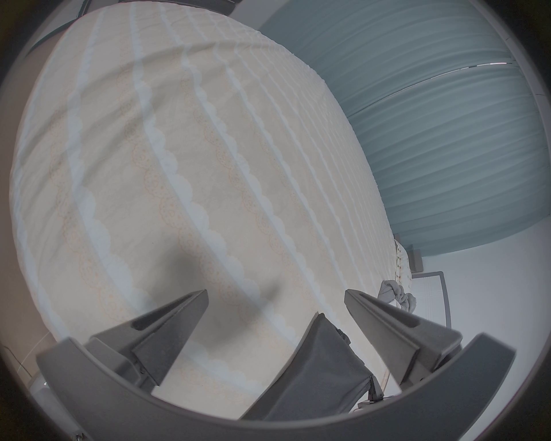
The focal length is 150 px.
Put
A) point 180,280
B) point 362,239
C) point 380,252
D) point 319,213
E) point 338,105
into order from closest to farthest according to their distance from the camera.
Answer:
1. point 180,280
2. point 319,213
3. point 362,239
4. point 380,252
5. point 338,105

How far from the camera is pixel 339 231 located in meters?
0.303

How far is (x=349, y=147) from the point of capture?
0.623 meters

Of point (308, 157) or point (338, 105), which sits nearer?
point (308, 157)

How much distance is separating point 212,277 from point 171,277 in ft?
0.114

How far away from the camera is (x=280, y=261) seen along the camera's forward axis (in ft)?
0.579

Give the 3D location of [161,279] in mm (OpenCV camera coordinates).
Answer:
(-85, 44, 91)

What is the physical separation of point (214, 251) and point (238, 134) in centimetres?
14.6

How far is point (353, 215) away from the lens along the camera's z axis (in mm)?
393

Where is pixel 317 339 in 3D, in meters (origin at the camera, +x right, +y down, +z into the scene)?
(0.060, 0.166, 0.171)

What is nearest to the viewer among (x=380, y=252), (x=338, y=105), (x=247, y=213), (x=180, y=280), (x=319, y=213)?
(x=180, y=280)

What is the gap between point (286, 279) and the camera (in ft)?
0.577

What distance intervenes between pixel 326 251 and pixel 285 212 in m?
0.113

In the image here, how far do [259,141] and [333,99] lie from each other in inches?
41.72

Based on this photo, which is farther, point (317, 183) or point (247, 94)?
point (317, 183)

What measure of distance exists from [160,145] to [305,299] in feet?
0.807

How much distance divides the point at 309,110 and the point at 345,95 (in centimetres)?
121.2

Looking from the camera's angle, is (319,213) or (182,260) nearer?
(182,260)

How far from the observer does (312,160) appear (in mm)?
290

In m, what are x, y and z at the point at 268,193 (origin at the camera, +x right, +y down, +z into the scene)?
(-0.008, -0.034, 0.187)

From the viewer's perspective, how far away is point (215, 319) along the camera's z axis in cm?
11.0

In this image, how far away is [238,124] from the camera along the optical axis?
0.176 metres

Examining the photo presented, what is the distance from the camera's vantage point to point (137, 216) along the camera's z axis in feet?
0.288
